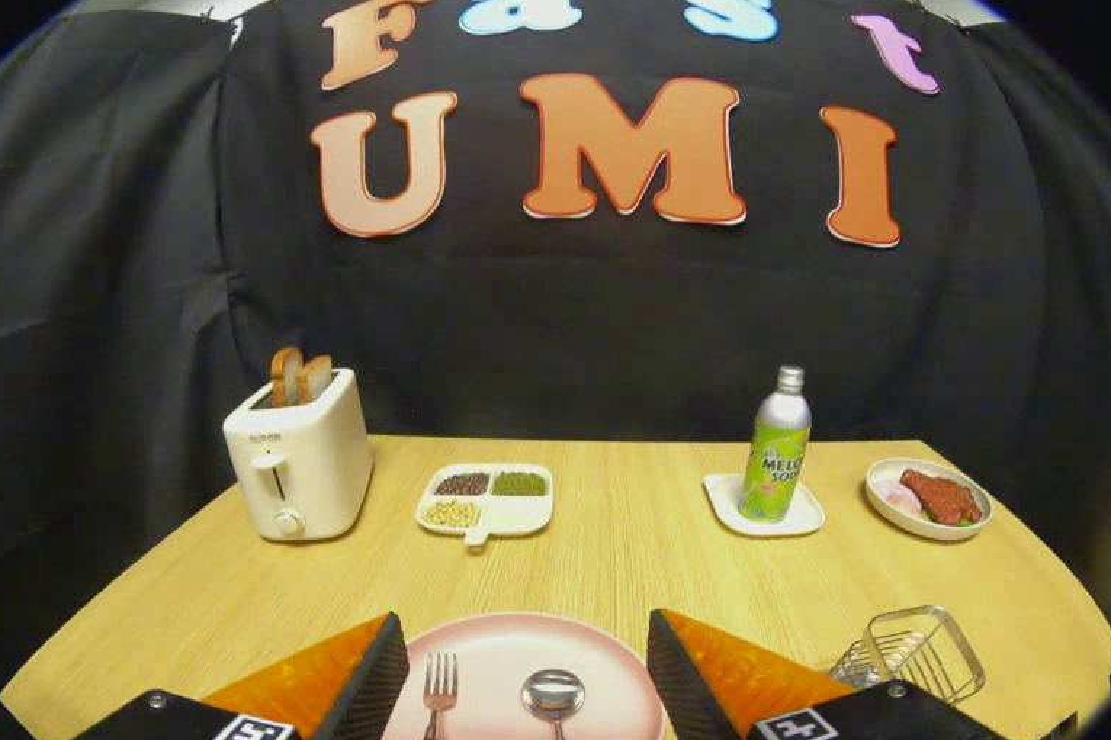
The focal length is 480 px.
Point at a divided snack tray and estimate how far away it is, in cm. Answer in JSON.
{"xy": [493, 514], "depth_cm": 51.0}
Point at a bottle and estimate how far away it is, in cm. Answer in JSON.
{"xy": [783, 420], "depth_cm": 41.9}
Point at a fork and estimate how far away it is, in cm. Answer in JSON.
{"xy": [440, 663], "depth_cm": 31.0}
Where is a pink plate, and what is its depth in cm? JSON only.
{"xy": [506, 644], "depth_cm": 33.3}
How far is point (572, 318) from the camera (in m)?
0.730
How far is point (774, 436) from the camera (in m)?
0.427
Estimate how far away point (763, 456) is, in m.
0.444
